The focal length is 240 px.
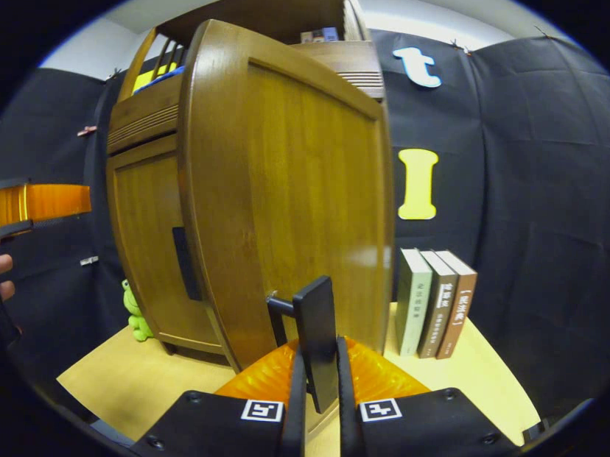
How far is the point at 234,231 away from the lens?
0.394 ft

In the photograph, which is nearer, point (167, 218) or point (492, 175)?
point (167, 218)

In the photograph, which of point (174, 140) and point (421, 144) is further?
point (421, 144)

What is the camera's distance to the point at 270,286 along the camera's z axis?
153mm

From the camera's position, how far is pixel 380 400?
0.190 ft

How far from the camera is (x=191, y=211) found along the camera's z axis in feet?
0.331

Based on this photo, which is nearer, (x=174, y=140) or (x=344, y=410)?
(x=344, y=410)

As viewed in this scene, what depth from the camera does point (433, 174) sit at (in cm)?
85.6

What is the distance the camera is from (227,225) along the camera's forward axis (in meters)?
0.117

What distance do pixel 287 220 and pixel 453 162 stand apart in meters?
0.983

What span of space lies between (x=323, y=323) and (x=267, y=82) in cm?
17.8

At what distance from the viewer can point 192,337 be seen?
1.517 feet

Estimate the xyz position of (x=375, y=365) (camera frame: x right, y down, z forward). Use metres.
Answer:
(0.033, 0.074, 0.091)

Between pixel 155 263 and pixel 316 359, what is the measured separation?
0.445 meters

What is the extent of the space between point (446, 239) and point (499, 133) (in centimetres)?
62.5

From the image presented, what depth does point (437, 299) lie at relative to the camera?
0.416 m

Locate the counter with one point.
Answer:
(141, 382)

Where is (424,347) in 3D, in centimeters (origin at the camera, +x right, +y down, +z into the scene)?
(29.2, 33.6, 45.9)
